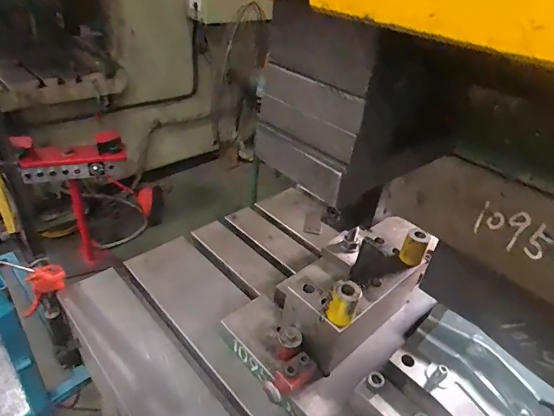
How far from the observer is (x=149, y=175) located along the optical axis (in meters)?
2.34

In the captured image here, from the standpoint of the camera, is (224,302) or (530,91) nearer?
(530,91)

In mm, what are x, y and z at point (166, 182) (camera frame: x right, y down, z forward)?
(-754, -174, 2574)

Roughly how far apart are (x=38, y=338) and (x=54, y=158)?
968 mm

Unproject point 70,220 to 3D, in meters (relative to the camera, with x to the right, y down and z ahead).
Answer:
(-1.089, 0.067, 1.981)

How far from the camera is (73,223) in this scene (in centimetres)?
200.1

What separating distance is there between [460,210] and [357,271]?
0.41 metres

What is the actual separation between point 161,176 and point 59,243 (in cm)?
71.0

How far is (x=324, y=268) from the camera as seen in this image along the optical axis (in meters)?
0.81

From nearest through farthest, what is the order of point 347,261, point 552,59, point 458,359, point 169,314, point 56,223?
point 552,59 < point 458,359 < point 169,314 < point 347,261 < point 56,223

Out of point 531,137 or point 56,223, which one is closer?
point 531,137

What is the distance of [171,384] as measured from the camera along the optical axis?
1.889ft

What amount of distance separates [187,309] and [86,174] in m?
1.11

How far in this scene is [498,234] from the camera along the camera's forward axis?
0.34 metres

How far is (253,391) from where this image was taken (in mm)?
635

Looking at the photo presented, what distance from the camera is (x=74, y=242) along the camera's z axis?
1.97 metres

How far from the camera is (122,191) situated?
2179 mm

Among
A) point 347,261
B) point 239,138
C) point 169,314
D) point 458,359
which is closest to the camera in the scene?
point 458,359

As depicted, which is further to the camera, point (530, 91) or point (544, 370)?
point (544, 370)

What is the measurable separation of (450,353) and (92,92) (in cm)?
171.1

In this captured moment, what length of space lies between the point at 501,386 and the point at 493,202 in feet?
1.26

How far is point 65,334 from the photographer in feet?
2.37

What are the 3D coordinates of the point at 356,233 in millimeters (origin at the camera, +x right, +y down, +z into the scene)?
(163, 53, 805)
